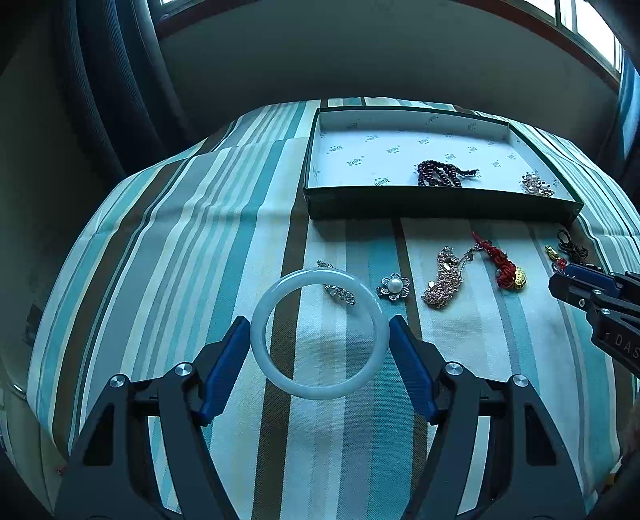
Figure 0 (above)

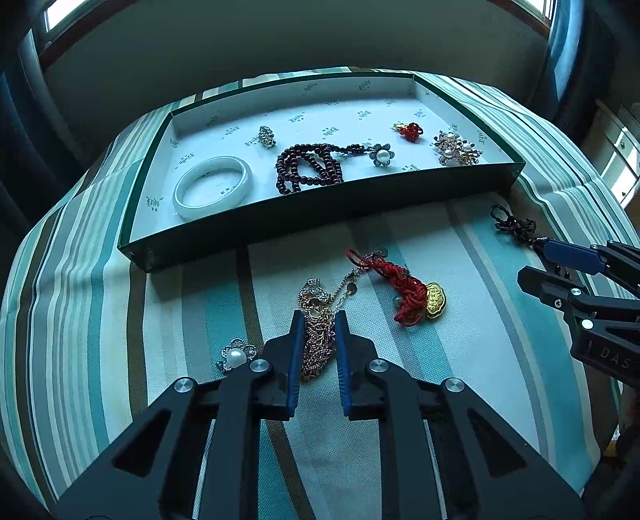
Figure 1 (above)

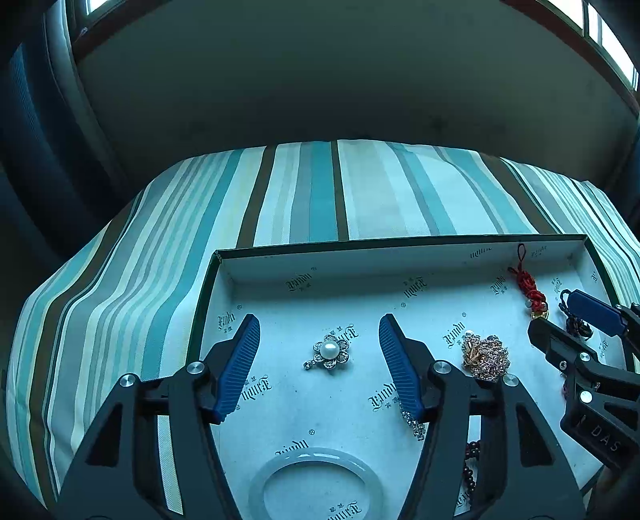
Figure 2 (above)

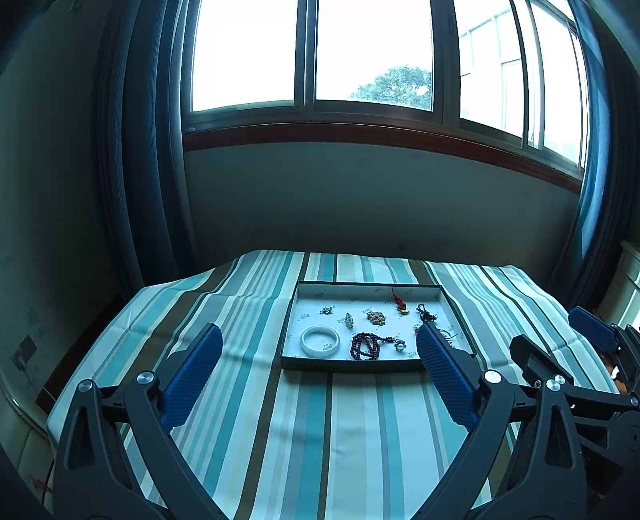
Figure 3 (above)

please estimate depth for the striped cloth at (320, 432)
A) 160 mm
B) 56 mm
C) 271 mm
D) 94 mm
C) 271 mm
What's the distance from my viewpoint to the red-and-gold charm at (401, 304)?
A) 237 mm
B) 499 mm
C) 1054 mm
B) 499 mm
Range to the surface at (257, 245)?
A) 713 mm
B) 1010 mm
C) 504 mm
B) 1010 mm
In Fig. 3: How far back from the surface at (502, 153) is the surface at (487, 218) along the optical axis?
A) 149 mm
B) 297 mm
A) 149 mm
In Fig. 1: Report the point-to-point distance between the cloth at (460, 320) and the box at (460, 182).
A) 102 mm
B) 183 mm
A) 102 mm
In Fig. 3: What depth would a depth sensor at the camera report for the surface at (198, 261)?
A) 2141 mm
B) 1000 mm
B) 1000 mm
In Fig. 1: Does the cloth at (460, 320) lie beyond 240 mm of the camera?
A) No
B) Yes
A) No
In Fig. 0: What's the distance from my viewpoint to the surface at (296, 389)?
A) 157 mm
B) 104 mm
B) 104 mm
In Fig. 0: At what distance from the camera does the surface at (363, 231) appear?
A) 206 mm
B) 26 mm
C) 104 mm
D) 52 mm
A) 206 mm
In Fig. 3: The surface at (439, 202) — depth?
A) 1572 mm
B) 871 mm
B) 871 mm
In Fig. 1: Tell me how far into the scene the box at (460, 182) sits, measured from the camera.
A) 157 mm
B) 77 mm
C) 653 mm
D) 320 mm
A) 157 mm
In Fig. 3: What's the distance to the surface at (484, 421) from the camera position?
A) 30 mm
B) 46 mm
B) 46 mm
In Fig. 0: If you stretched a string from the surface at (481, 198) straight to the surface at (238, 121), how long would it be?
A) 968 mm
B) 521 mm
B) 521 mm
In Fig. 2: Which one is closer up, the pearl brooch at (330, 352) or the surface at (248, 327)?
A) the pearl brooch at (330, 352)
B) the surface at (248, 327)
B) the surface at (248, 327)
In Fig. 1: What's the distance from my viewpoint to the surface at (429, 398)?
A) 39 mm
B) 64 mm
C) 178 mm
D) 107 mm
B) 64 mm
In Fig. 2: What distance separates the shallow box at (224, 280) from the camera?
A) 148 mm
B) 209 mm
A) 148 mm
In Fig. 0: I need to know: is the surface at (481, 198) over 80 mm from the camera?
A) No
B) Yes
B) Yes
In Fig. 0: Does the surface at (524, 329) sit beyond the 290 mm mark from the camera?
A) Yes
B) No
B) No
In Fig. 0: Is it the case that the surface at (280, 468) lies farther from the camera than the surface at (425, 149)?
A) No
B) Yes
A) No
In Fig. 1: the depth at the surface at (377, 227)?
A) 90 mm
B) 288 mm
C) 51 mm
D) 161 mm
D) 161 mm
